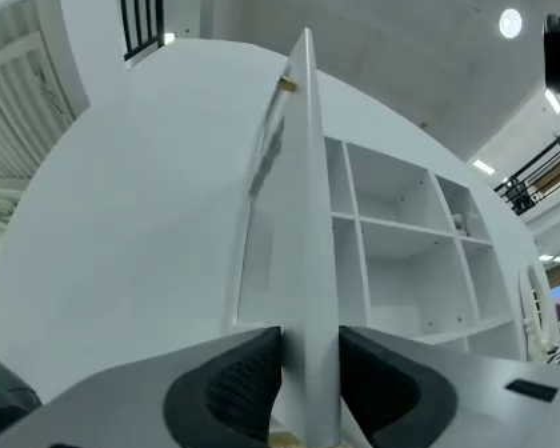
Query: From this vantage point, how far off is the surface at (371, 123) in metres?
Result: The estimated depth of the surface at (371, 123) from the camera is 1.27 meters.
Query: Where along the depth axis is the surface at (383, 63), counting from the camera in metres?
Result: The camera's distance to the surface at (383, 63) comes out to 3.36 meters.
Query: what's the real distance the surface at (383, 63) to the surface at (482, 184)
Measure in metres.
Result: Between the surface at (383, 63) and the surface at (482, 184), the distance is 3.77 meters.
